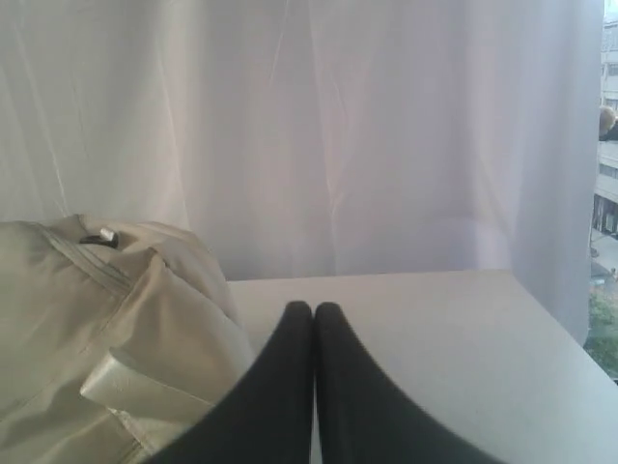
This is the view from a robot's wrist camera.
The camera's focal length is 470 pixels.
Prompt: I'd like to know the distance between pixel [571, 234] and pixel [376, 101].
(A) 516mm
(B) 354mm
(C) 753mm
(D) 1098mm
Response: B

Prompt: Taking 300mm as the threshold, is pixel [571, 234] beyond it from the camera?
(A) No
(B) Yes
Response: B

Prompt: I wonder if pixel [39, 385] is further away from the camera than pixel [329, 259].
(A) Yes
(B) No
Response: B

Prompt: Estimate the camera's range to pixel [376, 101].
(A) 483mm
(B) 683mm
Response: B

